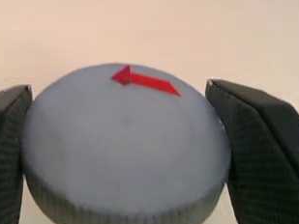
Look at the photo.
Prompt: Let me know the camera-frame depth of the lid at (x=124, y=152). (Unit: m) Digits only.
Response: 0.077

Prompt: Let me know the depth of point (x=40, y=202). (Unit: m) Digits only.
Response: 0.077

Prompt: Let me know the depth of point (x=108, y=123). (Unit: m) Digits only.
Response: 0.082

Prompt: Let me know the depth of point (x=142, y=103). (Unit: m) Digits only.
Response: 0.088

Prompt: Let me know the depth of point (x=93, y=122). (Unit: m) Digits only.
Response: 0.082

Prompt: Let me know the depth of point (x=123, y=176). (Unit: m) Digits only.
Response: 0.074

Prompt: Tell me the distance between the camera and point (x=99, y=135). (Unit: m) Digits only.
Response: 0.080

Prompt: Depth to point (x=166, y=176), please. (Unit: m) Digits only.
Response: 0.075

